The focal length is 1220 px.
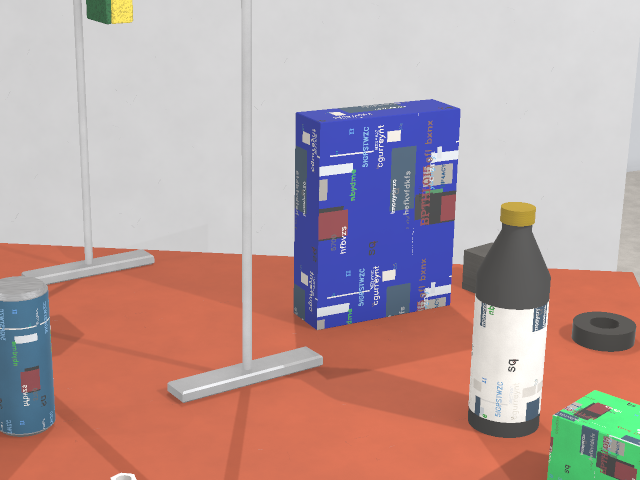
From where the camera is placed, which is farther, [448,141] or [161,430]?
[448,141]

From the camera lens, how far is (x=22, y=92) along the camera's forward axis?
67.06 inches

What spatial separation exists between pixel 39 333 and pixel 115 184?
0.707 meters

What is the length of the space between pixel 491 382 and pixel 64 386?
1.341 ft

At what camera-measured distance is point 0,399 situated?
41.68 inches

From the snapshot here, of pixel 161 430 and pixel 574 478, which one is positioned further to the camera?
pixel 161 430

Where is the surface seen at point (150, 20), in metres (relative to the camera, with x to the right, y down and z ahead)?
(-0.231, -0.299, 1.655)

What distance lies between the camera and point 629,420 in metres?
0.965

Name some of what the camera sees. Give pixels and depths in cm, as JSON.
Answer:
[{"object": "box", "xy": [374, 210], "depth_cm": 130.3}, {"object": "can", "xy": [25, 357], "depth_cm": 104.4}]

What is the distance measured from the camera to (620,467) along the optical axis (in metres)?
0.940

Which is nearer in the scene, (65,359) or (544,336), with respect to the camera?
(544,336)

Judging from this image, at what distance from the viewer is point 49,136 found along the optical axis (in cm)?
172.0

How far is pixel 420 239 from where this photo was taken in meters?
1.343

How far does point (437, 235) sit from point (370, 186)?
0.111 metres

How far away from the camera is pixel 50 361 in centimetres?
106.8

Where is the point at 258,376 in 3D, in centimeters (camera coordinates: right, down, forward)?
(-6.0, 13.2, 118.0)

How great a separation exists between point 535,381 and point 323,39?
2.346 ft

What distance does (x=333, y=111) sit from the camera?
4.240 ft
